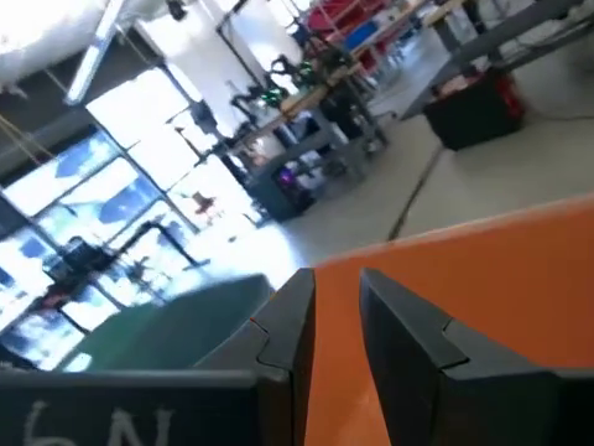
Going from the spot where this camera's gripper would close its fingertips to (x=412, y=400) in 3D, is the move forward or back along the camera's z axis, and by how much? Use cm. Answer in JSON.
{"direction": "back", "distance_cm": 3.6}

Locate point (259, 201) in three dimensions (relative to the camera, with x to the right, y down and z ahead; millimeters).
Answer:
(-367, -214, 3999)

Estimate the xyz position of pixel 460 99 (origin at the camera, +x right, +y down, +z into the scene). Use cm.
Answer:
(95.9, -72.0, 233.3)

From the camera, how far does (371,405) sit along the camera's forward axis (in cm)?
32.3

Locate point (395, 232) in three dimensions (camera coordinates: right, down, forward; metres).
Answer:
(0.601, 0.056, 2.460)

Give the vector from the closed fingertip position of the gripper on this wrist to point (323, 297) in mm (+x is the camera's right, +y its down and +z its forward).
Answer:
(7, 40, 206)

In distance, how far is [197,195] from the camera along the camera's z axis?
527.7 cm

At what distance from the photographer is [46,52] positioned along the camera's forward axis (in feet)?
15.049

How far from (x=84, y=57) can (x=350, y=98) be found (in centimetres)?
342.0

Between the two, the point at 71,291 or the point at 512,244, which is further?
the point at 71,291

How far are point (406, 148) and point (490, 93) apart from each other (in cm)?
116.2

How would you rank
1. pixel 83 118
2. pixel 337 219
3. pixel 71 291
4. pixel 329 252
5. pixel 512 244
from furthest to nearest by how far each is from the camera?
pixel 83 118
pixel 71 291
pixel 337 219
pixel 329 252
pixel 512 244

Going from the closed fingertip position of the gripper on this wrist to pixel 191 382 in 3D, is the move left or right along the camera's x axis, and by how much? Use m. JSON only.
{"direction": "left", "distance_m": 0.022}

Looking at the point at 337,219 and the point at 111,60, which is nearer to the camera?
the point at 337,219

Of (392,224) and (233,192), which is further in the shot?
(233,192)

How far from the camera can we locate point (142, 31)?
16.859 feet

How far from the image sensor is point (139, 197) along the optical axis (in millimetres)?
5027

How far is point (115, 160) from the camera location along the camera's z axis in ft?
16.377

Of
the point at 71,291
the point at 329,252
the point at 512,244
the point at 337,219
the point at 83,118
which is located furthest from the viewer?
the point at 83,118

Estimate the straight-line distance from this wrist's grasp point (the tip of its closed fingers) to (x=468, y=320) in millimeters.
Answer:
183

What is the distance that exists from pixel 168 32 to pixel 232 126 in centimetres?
144.6

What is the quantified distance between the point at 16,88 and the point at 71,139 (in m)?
0.784

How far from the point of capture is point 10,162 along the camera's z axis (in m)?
4.498

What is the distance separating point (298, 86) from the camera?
3638 millimetres

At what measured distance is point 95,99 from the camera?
16.390 feet

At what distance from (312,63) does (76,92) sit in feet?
10.268

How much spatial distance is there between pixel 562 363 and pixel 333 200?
339.4cm
